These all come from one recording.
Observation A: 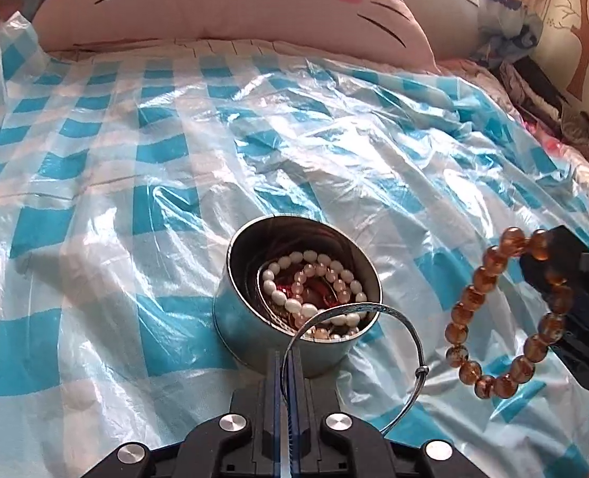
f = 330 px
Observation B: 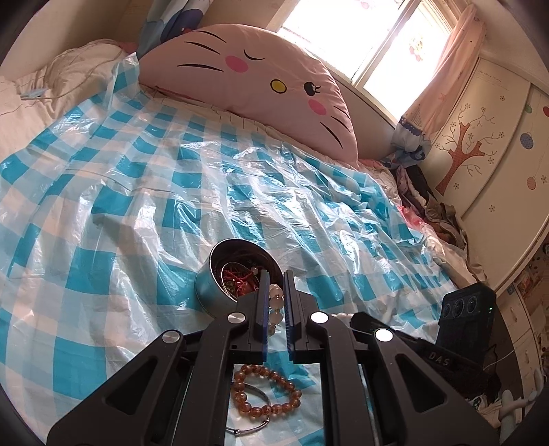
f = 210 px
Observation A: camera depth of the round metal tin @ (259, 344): 6.5 inches
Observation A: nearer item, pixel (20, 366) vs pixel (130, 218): pixel (20, 366)
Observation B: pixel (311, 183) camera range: 26.2 inches
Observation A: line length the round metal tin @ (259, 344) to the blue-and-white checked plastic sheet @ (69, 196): 8.6 inches
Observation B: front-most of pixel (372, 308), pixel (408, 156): pixel (372, 308)
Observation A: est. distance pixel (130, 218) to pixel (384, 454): 9.1 inches
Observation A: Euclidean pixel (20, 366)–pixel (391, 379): 9.3 inches
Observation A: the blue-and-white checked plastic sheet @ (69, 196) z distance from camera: 9.4 inches
